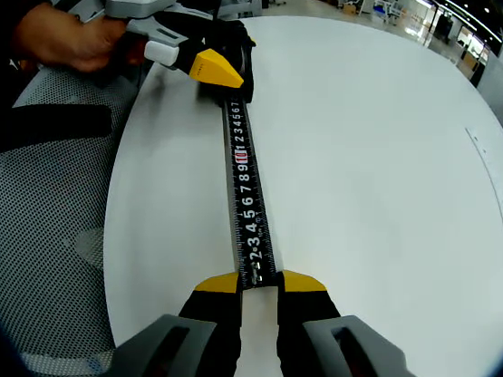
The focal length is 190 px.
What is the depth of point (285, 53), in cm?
24.8
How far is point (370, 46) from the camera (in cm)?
27.5
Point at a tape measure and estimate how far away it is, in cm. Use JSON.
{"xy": [256, 268], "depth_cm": 10.5}
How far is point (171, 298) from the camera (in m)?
0.12
